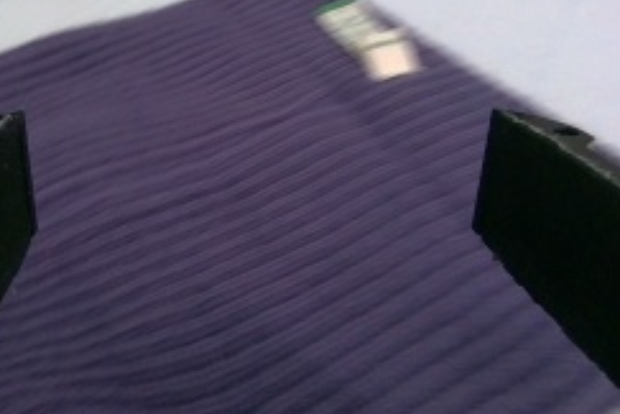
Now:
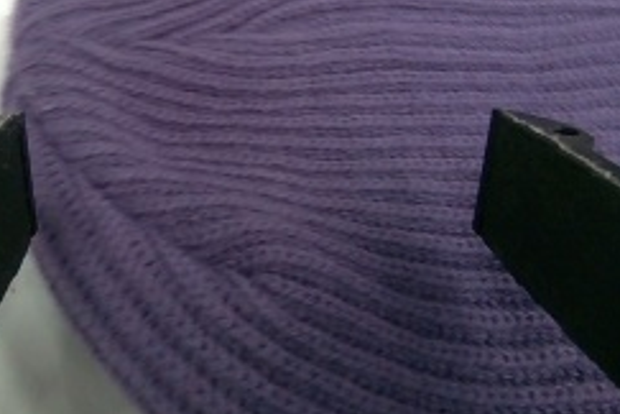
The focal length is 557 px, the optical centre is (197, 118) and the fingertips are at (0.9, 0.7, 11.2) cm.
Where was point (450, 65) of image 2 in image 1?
[160, 207]
